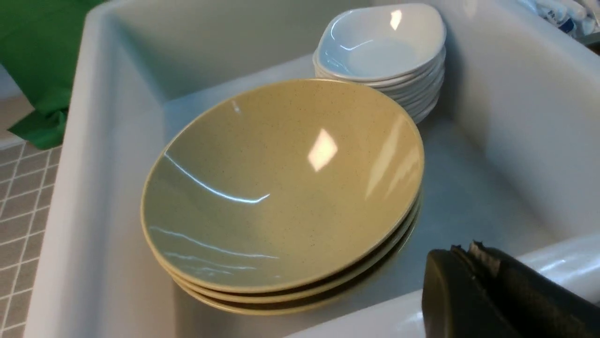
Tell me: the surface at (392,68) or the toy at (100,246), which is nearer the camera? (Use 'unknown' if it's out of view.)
unknown
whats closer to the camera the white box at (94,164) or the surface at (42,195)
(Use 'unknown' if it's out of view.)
the white box at (94,164)
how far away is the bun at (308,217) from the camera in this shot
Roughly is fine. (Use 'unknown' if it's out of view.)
unknown
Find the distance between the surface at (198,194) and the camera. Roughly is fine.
376 mm
